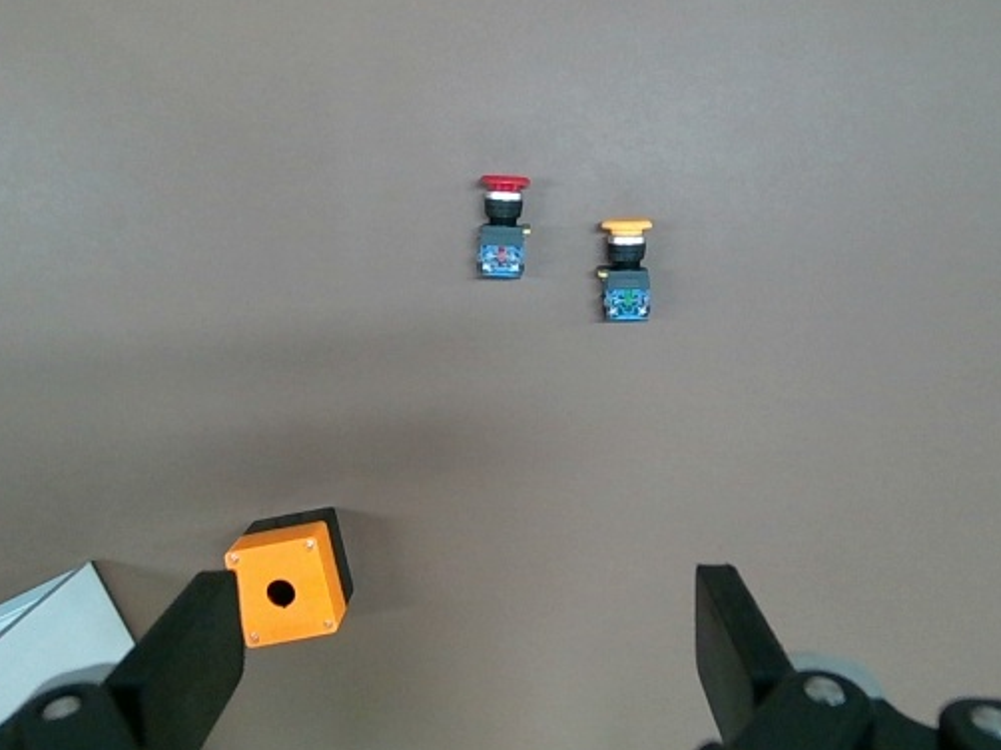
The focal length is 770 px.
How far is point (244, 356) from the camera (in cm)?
62.4
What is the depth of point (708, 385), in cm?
62.6
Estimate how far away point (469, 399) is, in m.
0.628
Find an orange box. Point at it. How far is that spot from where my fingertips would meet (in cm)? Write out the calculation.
Where the fingertips would meet: at (468, 581), depth ≈ 16.4 cm
Orange box: at (290, 567), depth ≈ 58.1 cm
Ahead = object depth − fingertip depth = 58.1 − 16.4 = 41.7 cm
Right of the fingertips ≈ -16.2 cm
Down from the fingertips ≈ 14.2 cm
Distance = √(ahead² + right² + down²) = √(41.7² + (-16.2)² + 14.2²) = 46.9 cm
